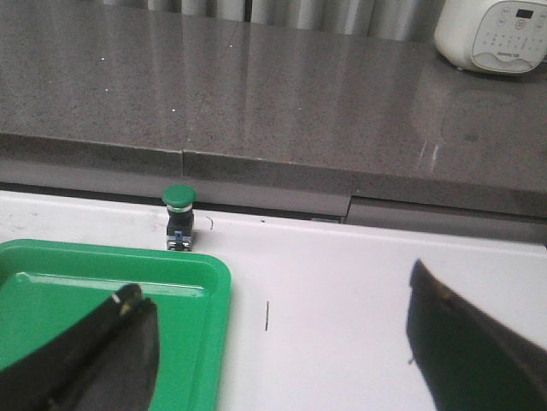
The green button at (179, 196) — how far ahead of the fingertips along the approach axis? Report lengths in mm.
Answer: about 353 mm
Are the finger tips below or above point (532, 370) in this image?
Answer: above
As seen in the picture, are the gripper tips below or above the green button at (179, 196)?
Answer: below
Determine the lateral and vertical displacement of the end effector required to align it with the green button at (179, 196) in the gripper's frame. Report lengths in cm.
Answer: 11.0 cm to the left / 9.9 cm down
